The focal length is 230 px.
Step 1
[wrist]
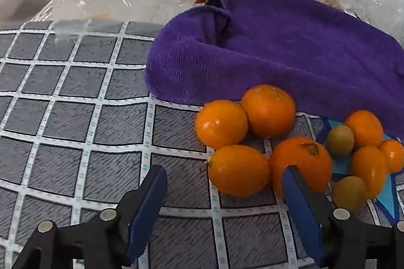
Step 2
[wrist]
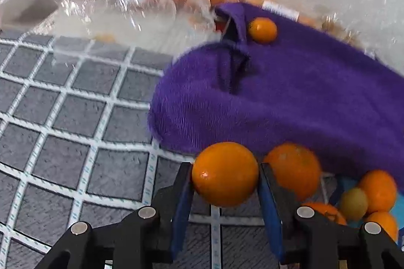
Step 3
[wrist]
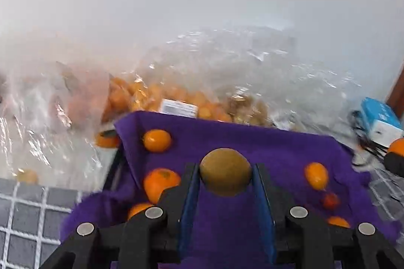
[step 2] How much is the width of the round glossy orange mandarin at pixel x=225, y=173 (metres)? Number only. 0.032
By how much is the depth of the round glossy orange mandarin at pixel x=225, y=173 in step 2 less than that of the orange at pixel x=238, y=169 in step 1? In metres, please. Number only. 0.021
